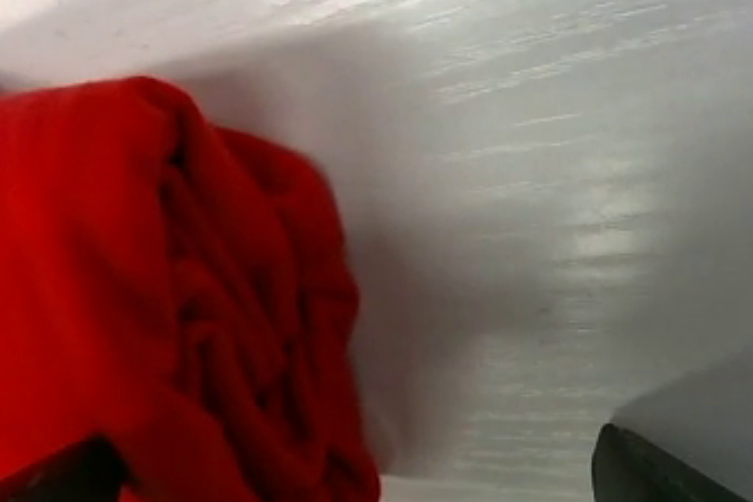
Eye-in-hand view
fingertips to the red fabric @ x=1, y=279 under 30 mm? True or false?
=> false
